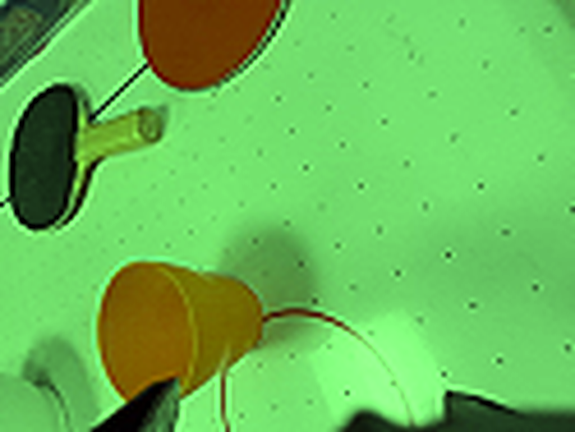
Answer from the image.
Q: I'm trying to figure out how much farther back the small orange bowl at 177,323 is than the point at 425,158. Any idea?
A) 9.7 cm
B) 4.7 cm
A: B
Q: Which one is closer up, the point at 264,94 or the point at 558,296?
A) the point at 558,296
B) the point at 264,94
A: A
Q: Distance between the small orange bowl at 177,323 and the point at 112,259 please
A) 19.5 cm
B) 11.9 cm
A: B
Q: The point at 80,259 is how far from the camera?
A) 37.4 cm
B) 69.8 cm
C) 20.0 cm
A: A
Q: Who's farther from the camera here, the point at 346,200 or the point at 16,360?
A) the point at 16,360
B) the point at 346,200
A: A
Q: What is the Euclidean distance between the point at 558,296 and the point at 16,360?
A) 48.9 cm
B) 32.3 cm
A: A
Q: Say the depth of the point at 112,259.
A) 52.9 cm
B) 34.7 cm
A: B
